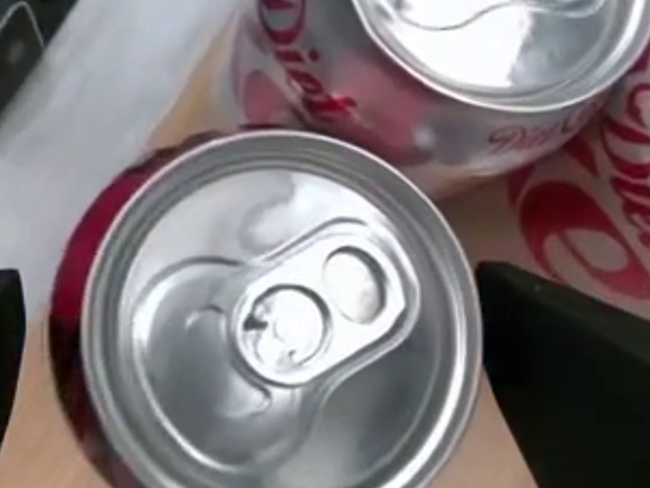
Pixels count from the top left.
distance the surface at (1, 225) and the red can near (258, 333) 18.3 centimetres
Can you estimate how far the surface at (320, 327) is from the surface at (221, 206)? 2.0 centimetres
What's the camera's distance to the red can near (258, 333)? 9.1 centimetres
So how far away from us is the surface at (1, 225) in this picture? 23.9 centimetres
i need the depth for the surface at (268, 329) 9.2 centimetres
Which has more distance from the camera: the surface at (9, 9) or the surface at (320, 327)? the surface at (9, 9)
the depth at the surface at (221, 206)? 9.3 centimetres
